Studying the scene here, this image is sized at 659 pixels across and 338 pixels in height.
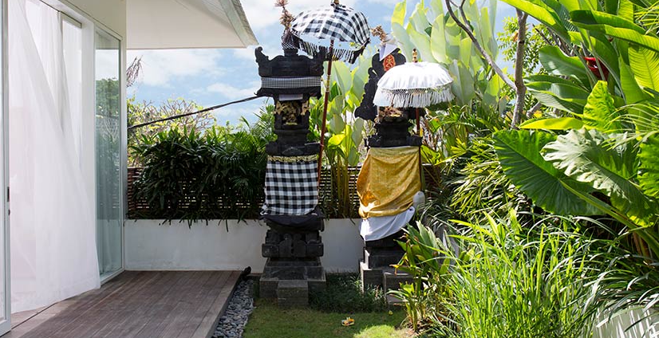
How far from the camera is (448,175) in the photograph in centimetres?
572

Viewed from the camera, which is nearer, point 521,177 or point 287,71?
point 521,177

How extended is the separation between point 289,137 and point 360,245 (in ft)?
5.42

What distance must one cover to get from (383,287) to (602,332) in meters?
2.57

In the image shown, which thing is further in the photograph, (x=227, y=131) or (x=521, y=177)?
(x=227, y=131)

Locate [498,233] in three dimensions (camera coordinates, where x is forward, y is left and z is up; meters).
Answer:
(3.09, -0.88, -0.34)

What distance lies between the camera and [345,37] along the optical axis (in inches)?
198

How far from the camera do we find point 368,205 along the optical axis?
5.67 m

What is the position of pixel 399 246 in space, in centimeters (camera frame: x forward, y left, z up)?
(562, -66, -74)

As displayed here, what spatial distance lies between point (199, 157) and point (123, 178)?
32.9 inches

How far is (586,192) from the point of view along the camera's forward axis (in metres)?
2.86

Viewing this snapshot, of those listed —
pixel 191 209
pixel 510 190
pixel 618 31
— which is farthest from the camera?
pixel 191 209

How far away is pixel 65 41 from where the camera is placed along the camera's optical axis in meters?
4.96

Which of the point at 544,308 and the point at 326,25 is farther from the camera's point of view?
the point at 326,25

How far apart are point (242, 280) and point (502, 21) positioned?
191 inches

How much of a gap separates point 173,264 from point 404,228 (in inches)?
104

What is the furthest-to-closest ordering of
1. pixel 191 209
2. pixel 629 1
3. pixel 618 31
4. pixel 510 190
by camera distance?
pixel 191 209 > pixel 510 190 > pixel 629 1 > pixel 618 31

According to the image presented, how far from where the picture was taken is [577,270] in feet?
8.83

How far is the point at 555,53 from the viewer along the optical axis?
133 inches

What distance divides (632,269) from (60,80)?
442cm

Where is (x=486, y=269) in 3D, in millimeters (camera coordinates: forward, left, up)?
(2895, -768, -491)

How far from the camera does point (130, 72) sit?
1529 cm

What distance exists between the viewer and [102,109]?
553 cm
